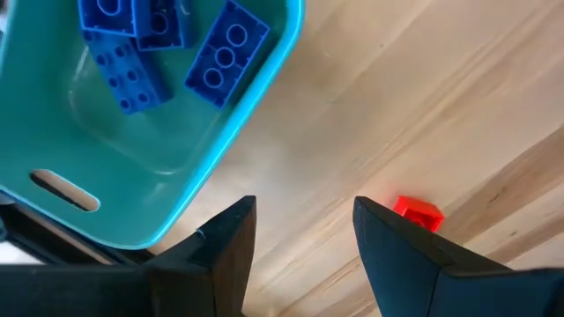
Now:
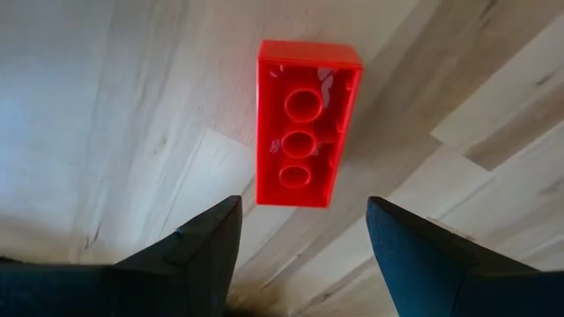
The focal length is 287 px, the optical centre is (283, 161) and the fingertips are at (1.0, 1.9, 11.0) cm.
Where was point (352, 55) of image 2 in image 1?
[438, 210]
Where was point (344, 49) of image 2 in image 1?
[436, 206]
